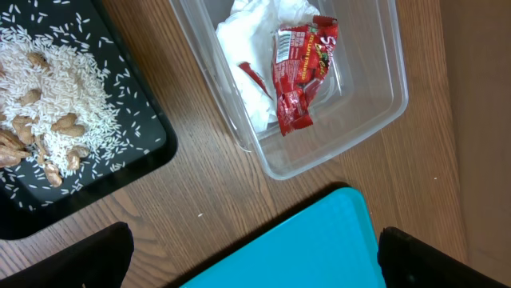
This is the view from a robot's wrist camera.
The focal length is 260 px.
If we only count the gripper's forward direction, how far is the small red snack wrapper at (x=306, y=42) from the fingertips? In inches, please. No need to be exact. Along where the gripper points, the separation between its tips and the small red snack wrapper at (x=306, y=42) is 8in.
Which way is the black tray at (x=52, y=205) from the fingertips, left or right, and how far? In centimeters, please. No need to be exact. Lining my fingers up with the black tray at (x=52, y=205) takes a sideways move of 22cm to the left.
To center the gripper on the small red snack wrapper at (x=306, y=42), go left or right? To center on the small red snack wrapper at (x=306, y=42), the arm must translate right.
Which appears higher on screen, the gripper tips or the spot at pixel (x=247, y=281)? In the image, the gripper tips appear higher than the spot at pixel (x=247, y=281).
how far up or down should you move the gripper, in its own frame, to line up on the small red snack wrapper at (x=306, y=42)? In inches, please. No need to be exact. The up/down offset of the small red snack wrapper at (x=306, y=42) from the tool axis, in the gripper's frame, is 2in up.
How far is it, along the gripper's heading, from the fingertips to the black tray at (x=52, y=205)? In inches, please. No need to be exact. Measured along the approach axis, the fingertips are short of the black tray at (x=52, y=205) by 6in.
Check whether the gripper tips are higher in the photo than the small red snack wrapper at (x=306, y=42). No.
